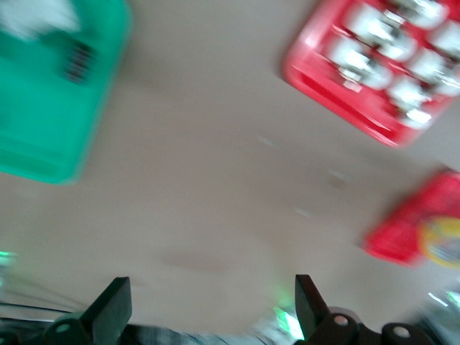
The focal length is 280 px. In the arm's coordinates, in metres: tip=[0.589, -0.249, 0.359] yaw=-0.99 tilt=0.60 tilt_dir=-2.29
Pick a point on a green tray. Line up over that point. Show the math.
Green tray: at (50, 114)
Where the gripper would land: (182, 77)
Gap right in the picture ~ -0.215 m
Gap up in the picture ~ -0.041 m
Picture right, in the arm's axes = (cos(yaw), sin(yaw)) = (cos(-0.99), sin(-0.99)) = (0.549, -0.836)
Picture up, in the arm's axes = (-sin(yaw), cos(yaw)) = (0.836, 0.549)
Move = gap right * picture right + gap up * picture up = -0.215 * (0.549, -0.836) + (-0.041) * (0.836, 0.549) = (-0.152, 0.157) m
Goal = tip + move = (0.589, -0.249) + (-0.152, 0.157) = (0.437, -0.092) m
Length of the move = sqrt((-0.152)**2 + 0.157**2) = 0.219 m
Lined up before moving (within 0.02 m)? 0.219 >= 0.02, so no
